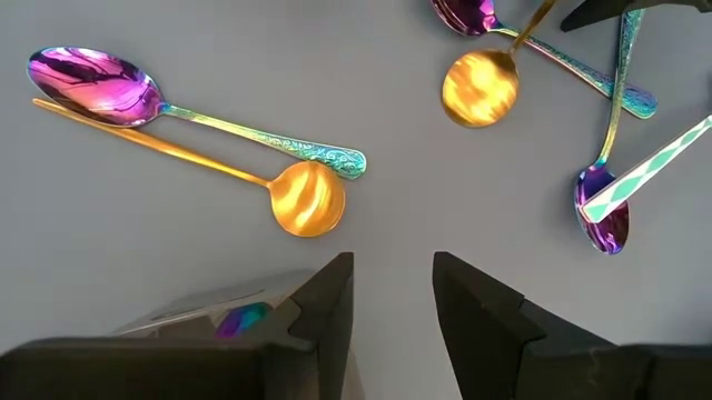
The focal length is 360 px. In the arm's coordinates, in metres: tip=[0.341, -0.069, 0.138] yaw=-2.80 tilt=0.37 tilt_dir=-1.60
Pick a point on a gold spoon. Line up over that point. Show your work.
Gold spoon: pixel (307, 200)
Where the gripper would land: (345, 229)
Offset right in the picture ≈ -0.026 m
Offset up in the picture ≈ 0.020 m
Picture right, in the arm's axes = (cos(yaw), sin(yaw)) = (cos(-2.80), sin(-2.80)) = (-0.942, -0.335)
Picture up, in the arm's axes = (-sin(yaw), cos(yaw)) = (0.335, -0.942)
Move = offset right * picture right + offset up * picture up = -0.026 * (-0.942, -0.335) + 0.020 * (0.335, -0.942) = (0.031, -0.010) m
Target = tip + move = (0.341, -0.069) + (0.031, -0.010) = (0.372, -0.079) m
Length of the move = sqrt(0.031^2 + (-0.010)^2) = 0.033 m
Lined up before the move (within 0.02 m)? 0.033 >= 0.02, so no
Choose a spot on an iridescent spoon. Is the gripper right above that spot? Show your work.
Iridescent spoon: pixel (131, 96)
Where the gripper would land: (345, 229)
Offset right in the picture ≈ -0.129 m
Offset up in the picture ≈ 0.082 m
Picture right, in the arm's axes = (cos(yaw), sin(yaw)) = (cos(-2.80), sin(-2.80)) = (-0.942, -0.335)
Picture up, in the arm's axes = (-sin(yaw), cos(yaw)) = (0.335, -0.942)
Move = offset right * picture right + offset up * picture up = -0.129 * (-0.942, -0.335) + 0.082 * (0.335, -0.942) = (0.149, -0.034) m
Target = tip + move = (0.341, -0.069) + (0.149, -0.034) = (0.490, -0.103) m
Length of the move = sqrt(0.149^2 + (-0.034)^2) = 0.153 m
Lined up (within 0.02 m)? 0.153 >= 0.02, so no
